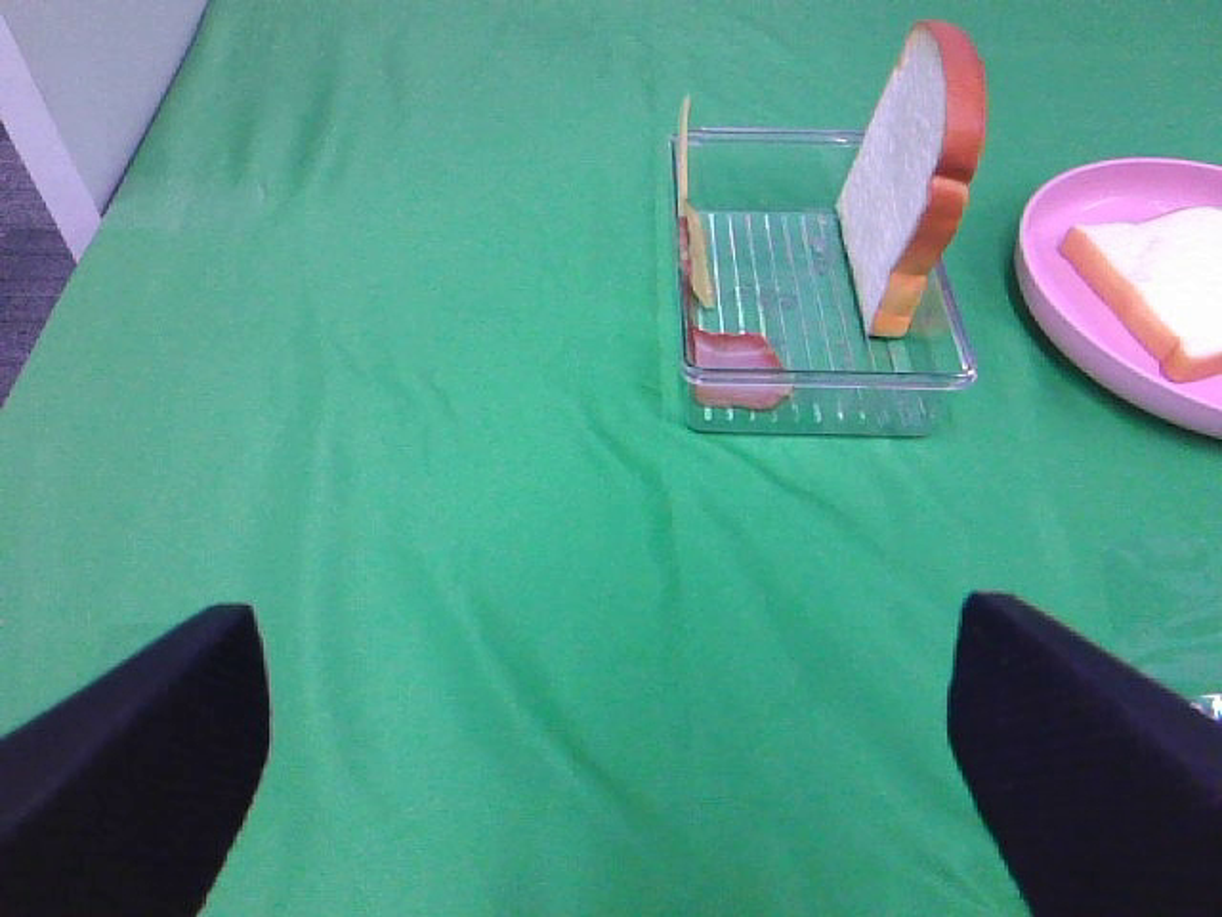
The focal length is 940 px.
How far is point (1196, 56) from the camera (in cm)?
70.3
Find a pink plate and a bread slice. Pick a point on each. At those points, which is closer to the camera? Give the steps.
Pink plate: at (1117, 190), depth ~ 56.9 cm
Bread slice: at (902, 201), depth ~ 46.6 cm
Depths: 46.6 < 56.9
Closer to the camera: bread slice
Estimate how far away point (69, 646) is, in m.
0.38
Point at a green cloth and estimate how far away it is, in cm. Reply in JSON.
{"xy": [608, 660], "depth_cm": 38.5}
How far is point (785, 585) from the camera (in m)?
0.41
